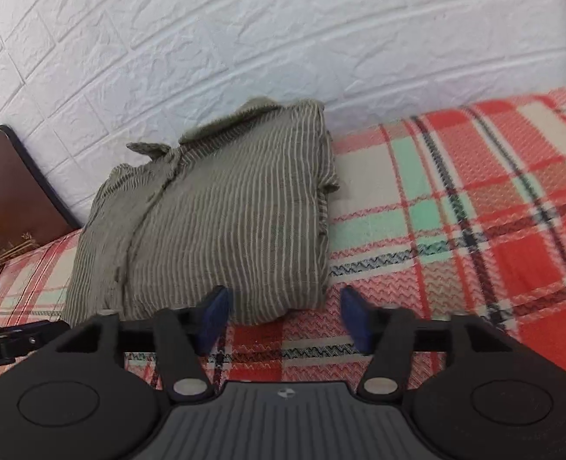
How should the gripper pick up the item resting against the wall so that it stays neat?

Gently, keeping its folds together

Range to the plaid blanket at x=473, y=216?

0.177 m.

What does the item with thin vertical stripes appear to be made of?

Woven fabric

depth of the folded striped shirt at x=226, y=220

0.197 m.

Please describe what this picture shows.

A folded, striped grey garment lies on a red plaid cloth in front of a white brick-patterned wall, with a black gripper in the foreground.

